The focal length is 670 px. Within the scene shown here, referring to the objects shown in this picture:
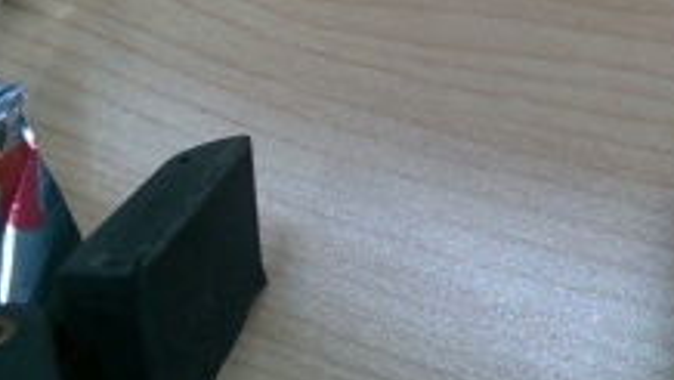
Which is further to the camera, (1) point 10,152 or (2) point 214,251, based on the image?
(1) point 10,152

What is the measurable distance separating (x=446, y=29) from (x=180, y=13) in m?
0.052

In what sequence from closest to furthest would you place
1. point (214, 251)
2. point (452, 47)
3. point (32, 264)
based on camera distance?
point (214, 251), point (32, 264), point (452, 47)

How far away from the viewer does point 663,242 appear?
0.102m

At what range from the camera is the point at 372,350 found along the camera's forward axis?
0.334ft

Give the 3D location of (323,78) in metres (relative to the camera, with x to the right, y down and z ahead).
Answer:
(-0.002, -0.020, 0.123)

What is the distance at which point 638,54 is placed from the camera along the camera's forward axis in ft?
0.383

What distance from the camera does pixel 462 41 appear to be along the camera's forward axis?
123mm

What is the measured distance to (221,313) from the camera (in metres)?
0.081

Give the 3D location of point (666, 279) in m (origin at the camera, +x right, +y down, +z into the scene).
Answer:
(0.051, 0.014, 0.099)

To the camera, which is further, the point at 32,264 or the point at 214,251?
the point at 32,264

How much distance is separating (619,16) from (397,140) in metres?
0.050

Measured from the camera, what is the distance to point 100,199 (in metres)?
0.118

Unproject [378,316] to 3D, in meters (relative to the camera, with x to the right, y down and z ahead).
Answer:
(0.007, 0.019, 0.104)

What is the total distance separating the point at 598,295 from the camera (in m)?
0.100

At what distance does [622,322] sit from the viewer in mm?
98

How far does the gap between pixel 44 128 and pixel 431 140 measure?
68 mm

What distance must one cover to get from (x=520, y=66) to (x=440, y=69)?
0.048 feet

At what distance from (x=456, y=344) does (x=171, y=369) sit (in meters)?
0.046

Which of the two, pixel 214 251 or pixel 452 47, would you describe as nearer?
pixel 214 251

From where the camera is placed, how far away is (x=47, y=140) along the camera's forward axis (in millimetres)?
125

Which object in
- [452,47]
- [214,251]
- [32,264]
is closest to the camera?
[214,251]
